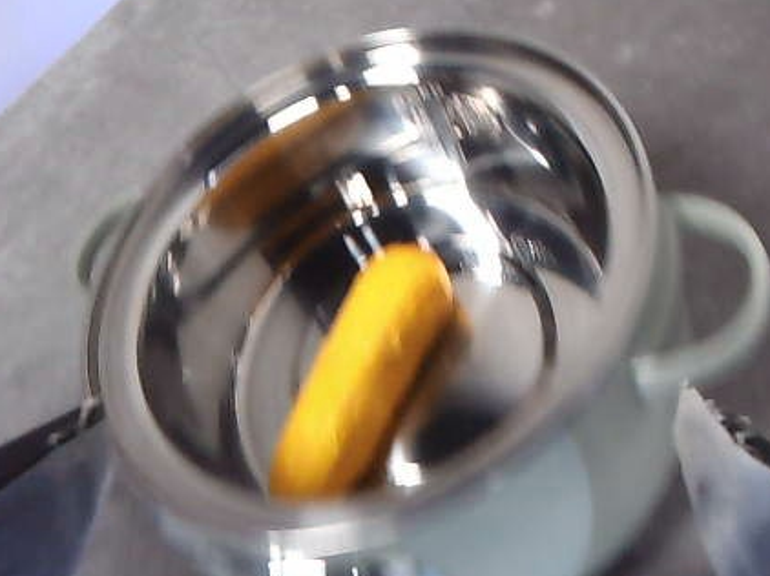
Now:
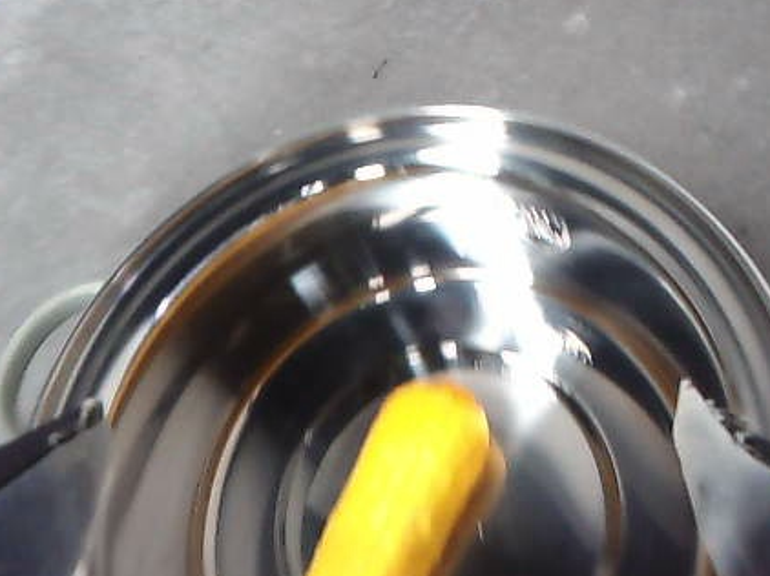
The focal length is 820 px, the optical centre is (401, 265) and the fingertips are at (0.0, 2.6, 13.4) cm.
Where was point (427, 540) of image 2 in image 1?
[399, 353]
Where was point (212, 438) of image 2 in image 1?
[249, 305]
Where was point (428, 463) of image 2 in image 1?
[397, 295]
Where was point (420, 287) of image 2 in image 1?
[400, 201]
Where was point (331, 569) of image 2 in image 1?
[325, 373]
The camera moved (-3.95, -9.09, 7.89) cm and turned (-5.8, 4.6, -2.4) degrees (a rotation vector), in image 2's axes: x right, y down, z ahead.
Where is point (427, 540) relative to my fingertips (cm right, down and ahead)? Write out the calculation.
Match in image 1: (399, 353)
Lens distortion: small
Without the rotation = (399, 353) rotated by (5.8, -4.6, 2.4) degrees = (331, 268)
Shift in y = 268 - 540 = -272 px
Pixels from centre = 268 - 265 = 3 px
Depth = (focal length * move down - pixels from centre * move ahead) / shift = (820 * (-9.09) - 3 * 7.89) / (-272) = (-7453.8 - 23.67) / (-272) = -7477.47 / (-272) = 27.5 cm
Right of the camera = (x - centre x) * depth / focal length = (427 - 401) * 27.5 / 820 = 0.9 cm
Down from the camera = (y - centre y) * depth / focal length = (540 - 265) * 27.5 / 820 = 9.2 cm
From the fingertips = (right, down, depth) - fingertips = (0.9, 9.2, 27.5) - (0.0, 2.6, 13.4) = (0.9, 6.6, 14.1) cm
Is that point where the fingertips would close? no
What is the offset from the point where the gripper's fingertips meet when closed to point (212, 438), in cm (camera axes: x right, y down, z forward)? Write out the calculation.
Match in image 1: (249, 305)
Lens distortion: small
Without the rotation = (249, 305) rotated by (5.8, -4.6, 2.4) degrees = (180, 214)
Shift in y = 214 - 438 = -224 px
Pixels from centre = 214 - 265 = -51 px
Depth = (focal length * move down - pixels from centre * move ahead) / shift = (820 * (-9.09) - (-51) * 7.89) / (-224) = (-7453.8 - (-402.39)) / (-224) = -7051.41 / (-224) = 31.5 cm
Right of the camera = (x - centre x) * depth / focal length = (212 - 401) * 31.5 / 820 = -7.3 cm
Down from the camera = (y - centre y) * depth / focal length = (438 - 265) * 31.5 / 820 = 6.6 cm
From the fingertips = (right, down, depth) - fingertips = (-7.3, 6.6, 31.5) - (0.0, 2.6, 13.4) = (-7.3, 4.0, 18.1) cm
Is that point where the fingertips would close? no
